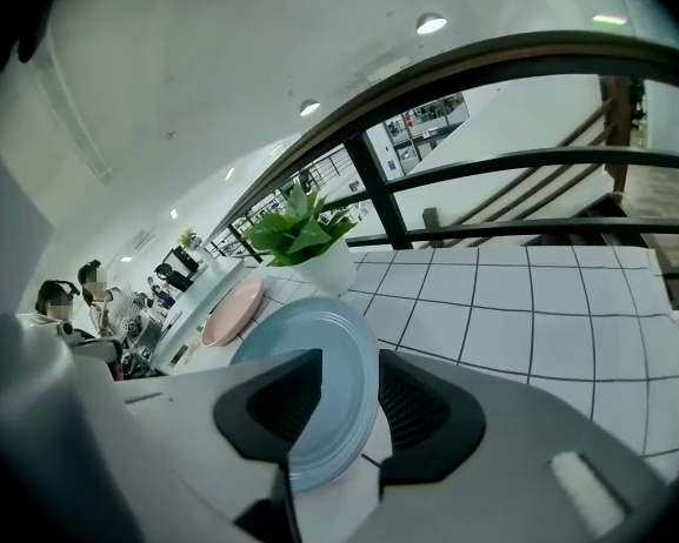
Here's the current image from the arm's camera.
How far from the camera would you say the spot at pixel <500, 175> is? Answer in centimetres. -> 110.3 cm
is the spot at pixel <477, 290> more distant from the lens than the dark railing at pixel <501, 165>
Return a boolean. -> false
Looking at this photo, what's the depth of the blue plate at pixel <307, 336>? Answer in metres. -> 0.261 m
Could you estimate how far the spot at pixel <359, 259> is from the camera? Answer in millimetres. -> 359 mm
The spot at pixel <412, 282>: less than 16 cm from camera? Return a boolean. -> false
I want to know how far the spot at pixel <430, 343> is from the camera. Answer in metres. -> 0.171 m
